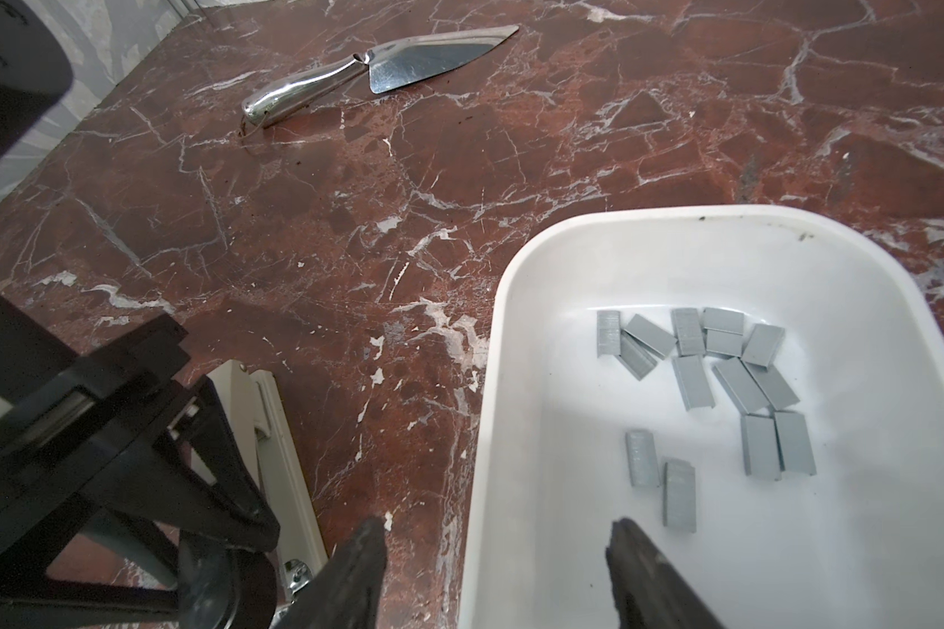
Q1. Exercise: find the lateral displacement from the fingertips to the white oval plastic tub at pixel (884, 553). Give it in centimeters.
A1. Best guess: 15.6 centimeters right.

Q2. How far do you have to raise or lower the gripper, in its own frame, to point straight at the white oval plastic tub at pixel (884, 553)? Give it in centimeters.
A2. Go 5.6 centimeters down.

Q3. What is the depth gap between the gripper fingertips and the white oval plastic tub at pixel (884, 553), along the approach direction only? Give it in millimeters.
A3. Close to 31 millimeters.

